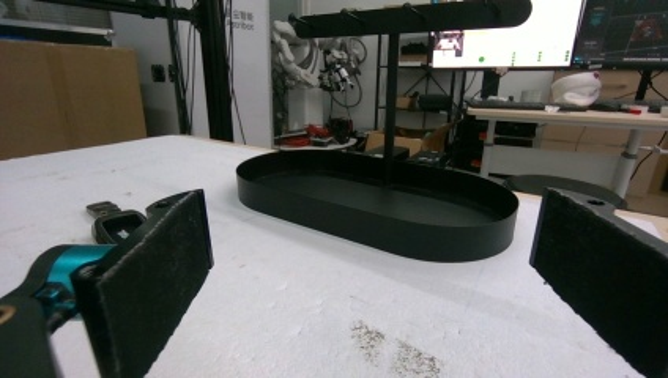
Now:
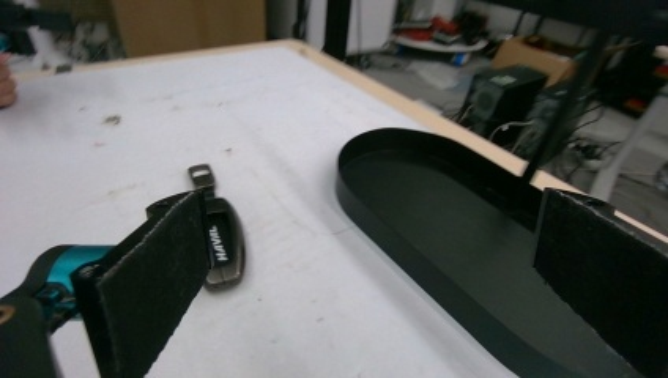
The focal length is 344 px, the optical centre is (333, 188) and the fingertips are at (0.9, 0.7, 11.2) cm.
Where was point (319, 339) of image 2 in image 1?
[243, 276]
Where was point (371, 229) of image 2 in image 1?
[275, 206]
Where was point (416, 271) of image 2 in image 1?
[320, 220]
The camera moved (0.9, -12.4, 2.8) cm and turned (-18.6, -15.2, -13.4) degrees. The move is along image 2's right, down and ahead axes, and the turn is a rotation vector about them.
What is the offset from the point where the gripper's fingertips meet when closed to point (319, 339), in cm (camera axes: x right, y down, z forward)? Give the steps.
Same point in image 1: (243, 276)
Lens distortion: small
Without the rotation = (243, 276) rotated by (18.6, 15.2, 13.4) degrees = (333, 150)
Disparity in y = 150 − 339 = -189 px
Pixels from centre = 150 − 188 = -38 px
Depth = (focal length × move down − pixels from centre × move ahead) ÷ disparity = (344 × (-12.4) − (-38) × 2.8) ÷ (-189) = (-4265.6 − (-106.4)) ÷ (-189) = -4159.2 ÷ (-189) = 22.0 cm
Right of the camera = (x − centre x) × depth ÷ focal length = (319 − 333) × 22.0 ÷ 344 = -0.9 cm
Down from the camera = (y − centre y) × depth ÷ focal length = (339 − 188) × 22.0 ÷ 344 = 9.7 cm
From the fingertips = (right, down, depth) − fingertips = (-0.9, 9.7, 22.0) − (0.9, 0.7, 11.2) = (-1.8, 9.0, 10.8) cm
Between the fingers? no
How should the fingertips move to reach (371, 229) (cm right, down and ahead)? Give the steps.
Same point in image 1: (275, 206)
Lens distortion: small
Without the rotation = (275, 206) rotated by (18.6, 15.2, 13.4) degrees = (377, 89)
Disparity in y = 89 − 229 = -140 px
Pixels from centre = 89 − 188 = -99 px
Depth = (focal length × move down − pixels from centre × move ahead) ÷ disparity = (344 × (-12.4) − (-99) × 2.8) ÷ (-140) = (-4265.6 − (-277.2)) ÷ (-140) = -3988.4 ÷ (-140) = 28.5 cm
Right of the camera = (x − centre x) × depth ÷ focal length = (371 − 333) × 28.5 ÷ 344 = 3.1 cm
Down from the camera = (y − centre y) × depth ÷ focal length = (229 − 188) × 28.5 ÷ 344 = 3.4 cm
From the fingertips = (right, down, depth) − fingertips = (3.1, 3.4, 28.5) − (0.9, 0.7, 11.2) = (2.2, 2.7, 17.3) cm
Between the fingers? no
